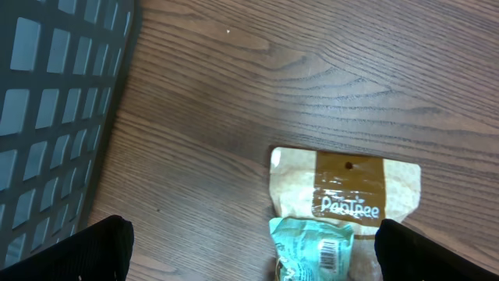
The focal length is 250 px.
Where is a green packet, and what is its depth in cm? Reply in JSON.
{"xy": [313, 243], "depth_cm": 24.1}
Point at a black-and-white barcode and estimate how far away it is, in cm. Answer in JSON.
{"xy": [330, 244], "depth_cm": 23.5}
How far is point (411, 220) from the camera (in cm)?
27.8
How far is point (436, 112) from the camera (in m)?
0.257
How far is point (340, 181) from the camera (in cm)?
24.4
